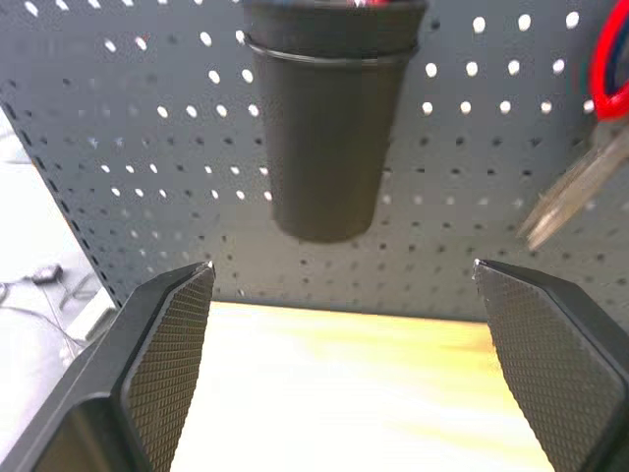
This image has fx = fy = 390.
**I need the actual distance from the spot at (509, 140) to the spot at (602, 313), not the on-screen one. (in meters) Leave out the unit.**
0.204

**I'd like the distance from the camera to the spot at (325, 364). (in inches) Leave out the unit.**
13.4

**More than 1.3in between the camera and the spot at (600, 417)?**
Yes

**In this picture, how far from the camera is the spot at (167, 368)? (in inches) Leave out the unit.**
2.8

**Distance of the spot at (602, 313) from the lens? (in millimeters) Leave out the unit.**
71

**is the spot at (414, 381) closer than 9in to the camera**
No

